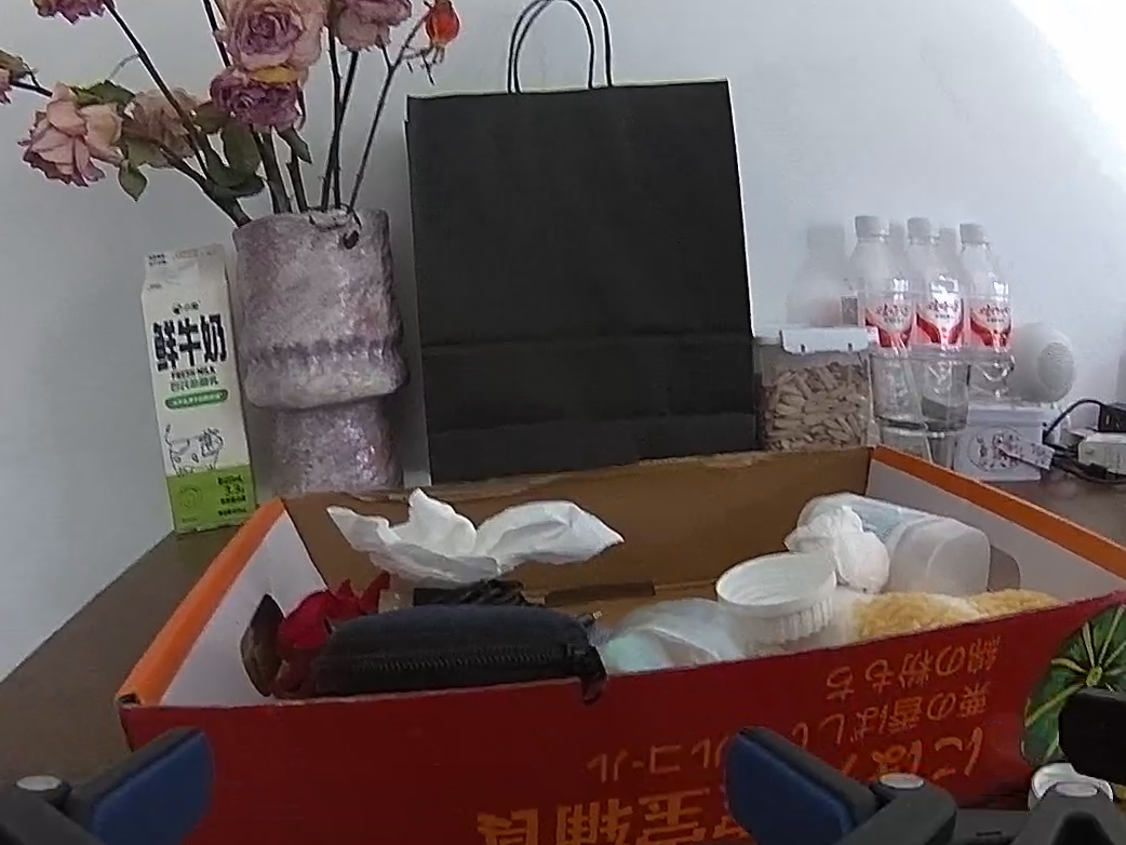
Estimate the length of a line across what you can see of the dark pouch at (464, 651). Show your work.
True size: about 6.6 cm
Edge pixels: (323, 649), (598, 653)
Size in the image = sqrt((598 - 323)^2 + (653 - 649)^2) = 275 px
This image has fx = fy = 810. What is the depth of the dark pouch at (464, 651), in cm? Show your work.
Distance = focal length * true size / size in the image = 810 * 6.6 / 275 = 19.4 cm
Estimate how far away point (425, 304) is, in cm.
58.1
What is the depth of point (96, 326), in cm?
69.1
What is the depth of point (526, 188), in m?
0.565
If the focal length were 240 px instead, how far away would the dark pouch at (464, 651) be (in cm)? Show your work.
Distance = focal length * true size / size in the image = 240 * 6.6 / 275 = 5.8 cm
